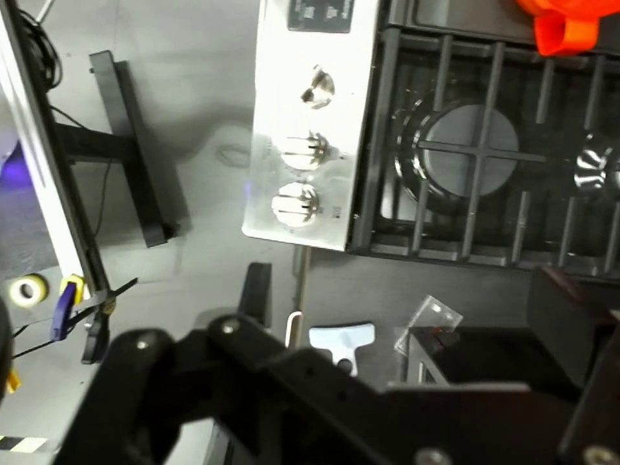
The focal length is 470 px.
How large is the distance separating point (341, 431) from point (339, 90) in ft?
1.727

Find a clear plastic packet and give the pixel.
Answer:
[429, 320]

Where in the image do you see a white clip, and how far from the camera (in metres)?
[343,341], 0.654 metres

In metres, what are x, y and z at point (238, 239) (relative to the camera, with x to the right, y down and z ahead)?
(-0.238, 0.025, 1.589)

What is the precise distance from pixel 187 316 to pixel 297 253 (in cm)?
42.8

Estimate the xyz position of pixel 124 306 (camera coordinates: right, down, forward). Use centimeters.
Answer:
(-62.3, 24.9, 160.2)

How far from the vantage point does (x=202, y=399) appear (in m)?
0.113

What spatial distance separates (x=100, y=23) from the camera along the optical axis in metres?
1.497

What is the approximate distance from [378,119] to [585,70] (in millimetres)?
253

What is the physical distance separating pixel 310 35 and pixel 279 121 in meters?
0.106

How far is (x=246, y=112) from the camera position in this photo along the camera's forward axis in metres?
1.543

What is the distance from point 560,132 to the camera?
1.865 feet

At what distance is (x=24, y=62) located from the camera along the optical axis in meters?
0.687

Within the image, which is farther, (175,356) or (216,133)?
(216,133)

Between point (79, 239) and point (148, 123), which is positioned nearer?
point (79, 239)

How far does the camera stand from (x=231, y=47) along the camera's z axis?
4.976ft

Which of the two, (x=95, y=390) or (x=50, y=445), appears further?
(x=50, y=445)

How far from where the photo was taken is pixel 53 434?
168.0cm

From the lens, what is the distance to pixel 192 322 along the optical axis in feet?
5.292
